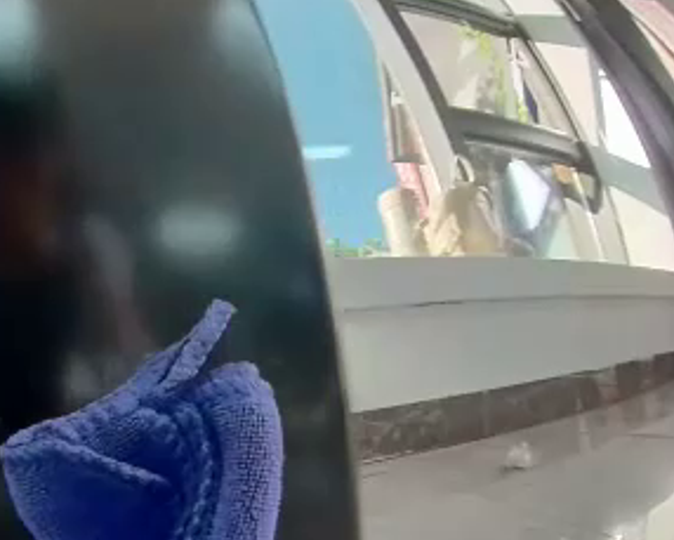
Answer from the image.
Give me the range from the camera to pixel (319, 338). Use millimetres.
134 millimetres
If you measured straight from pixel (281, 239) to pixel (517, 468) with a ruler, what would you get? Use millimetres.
543 millimetres
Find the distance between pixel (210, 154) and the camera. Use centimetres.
14 centimetres
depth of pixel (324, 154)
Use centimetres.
145 centimetres
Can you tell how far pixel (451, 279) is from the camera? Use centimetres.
81 centimetres
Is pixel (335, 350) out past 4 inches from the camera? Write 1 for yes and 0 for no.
1
